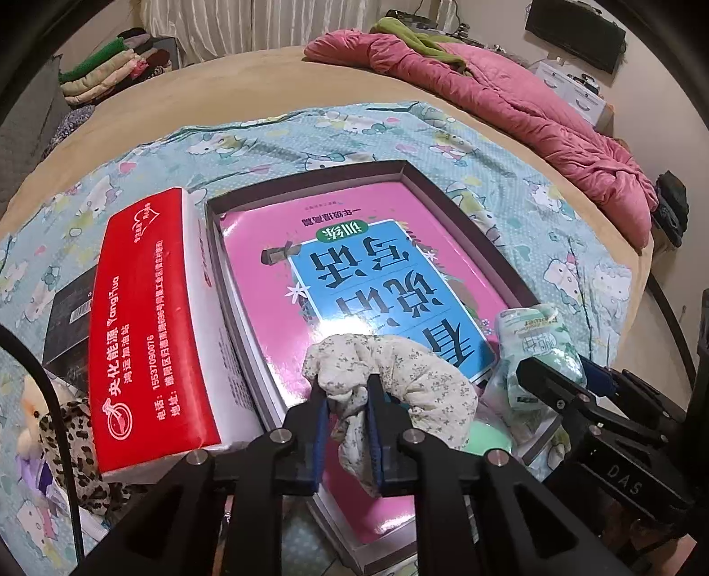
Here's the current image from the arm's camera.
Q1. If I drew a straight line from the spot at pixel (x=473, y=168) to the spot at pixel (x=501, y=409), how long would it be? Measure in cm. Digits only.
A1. 35.8

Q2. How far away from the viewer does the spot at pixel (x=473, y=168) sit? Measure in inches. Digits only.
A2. 14.7

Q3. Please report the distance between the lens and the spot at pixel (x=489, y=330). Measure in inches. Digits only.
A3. 8.4

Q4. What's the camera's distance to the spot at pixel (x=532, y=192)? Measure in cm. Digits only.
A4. 36.1

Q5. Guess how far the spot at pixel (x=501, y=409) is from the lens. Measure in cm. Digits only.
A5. 15.4

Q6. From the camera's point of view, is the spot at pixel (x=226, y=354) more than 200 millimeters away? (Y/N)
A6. N

